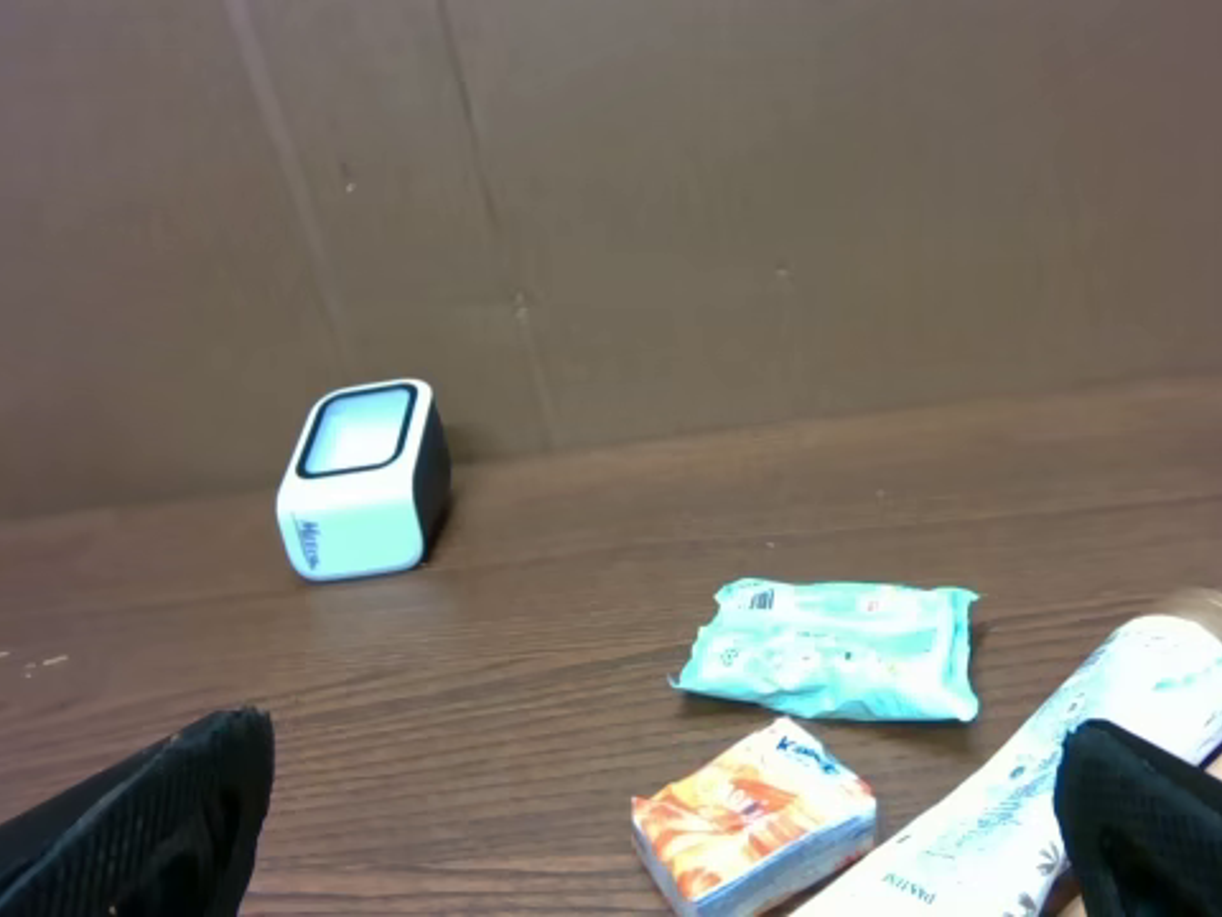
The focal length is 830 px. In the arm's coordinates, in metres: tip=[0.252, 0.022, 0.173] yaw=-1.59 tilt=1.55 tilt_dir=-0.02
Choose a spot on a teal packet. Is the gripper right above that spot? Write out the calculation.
Teal packet: pixel (833, 650)
Where the gripper would land: below the image
Error right in the image ≈ 0.044 m
Error up in the image ≈ 0.208 m
Image right, in the arm's axes = (cos(yaw), sin(yaw)) = (cos(-1.59), sin(-1.59)) = (-0.019, -1.000)
Image up, in the arm's axes = (-sin(yaw), cos(yaw)) = (1.000, -0.019)
Move = error right × image right + error up × image up = 0.044 × (-0.019, -1.000) + 0.208 × (1.000, -0.019) = (0.207, -0.048) m
Target = tip + move = (0.252, 0.022) + (0.207, -0.048) = (0.459, -0.026) m
Length of the move = √(0.207² + (-0.048)²) = 0.212 m
Lined up (within 0.02 m)? 0.212 ≥ 0.02, so no
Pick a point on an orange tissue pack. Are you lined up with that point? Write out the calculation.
Orange tissue pack: pixel (759, 824)
Where the gripper would land: below the image
Error right in the image ≈ 0.005 m
Error up in the image ≈ 0.120 m
Image right, in the arm's axes = (cos(yaw), sin(yaw)) = (cos(-1.59), sin(-1.59)) = (-0.019, -1.000)
Image up, in the arm's axes = (-sin(yaw), cos(yaw)) = (1.000, -0.019)
Move = error right × image right + error up × image up = 0.005 × (-0.019, -1.000) + 0.120 × (1.000, -0.019) = (0.120, -0.007) m
Target = tip + move = (0.252, 0.022) + (0.120, -0.007) = (0.372, 0.015) m
Length of the move = √(0.120² + (-0.007)²) = 0.120 m
Lined up (within 0.02 m)? 0.120 ≥ 0.02, so no
